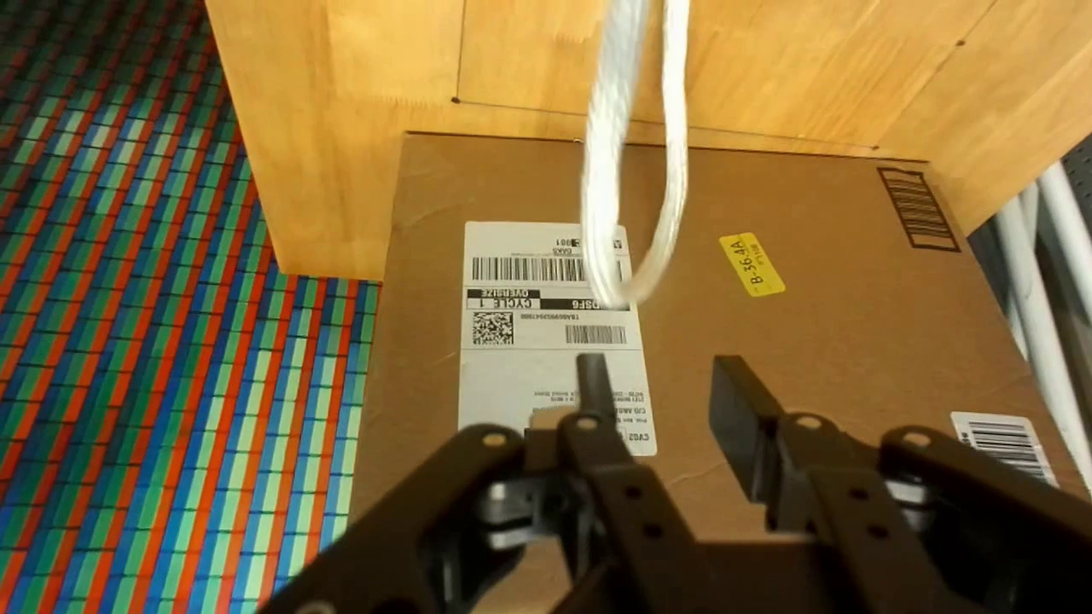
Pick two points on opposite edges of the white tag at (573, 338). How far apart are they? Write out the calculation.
Real span ≈ 10.2 cm
Edge pixels: (462, 335), (641, 340)
Apparent span = sqrt((641 - 462)^2 + (340 - 335)^2) = 179 px
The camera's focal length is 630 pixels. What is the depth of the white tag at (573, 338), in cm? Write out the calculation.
Depth = focal length * real span / apparent span = 630 * 10.2 / 179 = 35.9 cm
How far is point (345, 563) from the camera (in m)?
0.088
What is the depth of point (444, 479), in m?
0.107
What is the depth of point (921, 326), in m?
0.391
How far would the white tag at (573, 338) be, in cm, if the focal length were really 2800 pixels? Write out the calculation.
Depth = focal length * real span / apparent span = 2800 * 10.2 / 179 = 159.6 cm
